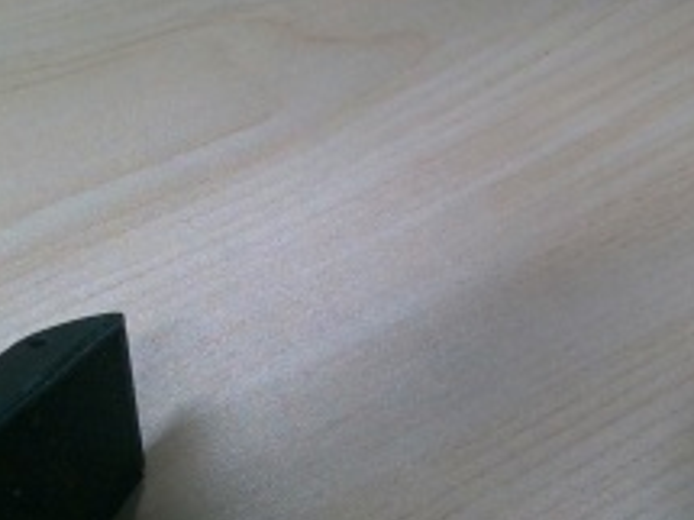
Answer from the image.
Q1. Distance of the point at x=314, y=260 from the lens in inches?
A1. 4.9 in.

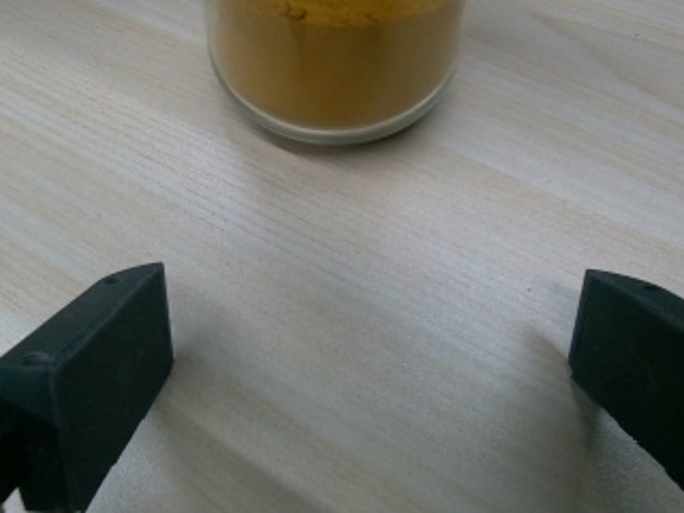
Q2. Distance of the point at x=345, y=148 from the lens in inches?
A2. 5.5 in.

